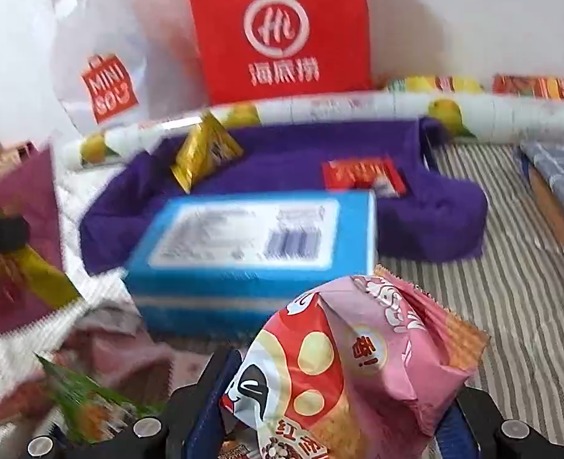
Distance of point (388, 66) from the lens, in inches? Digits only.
21.2

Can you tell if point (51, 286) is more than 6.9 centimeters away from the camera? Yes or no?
yes

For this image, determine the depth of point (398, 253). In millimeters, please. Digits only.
273

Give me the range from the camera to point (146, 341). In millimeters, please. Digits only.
225

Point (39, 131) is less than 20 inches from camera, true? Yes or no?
no

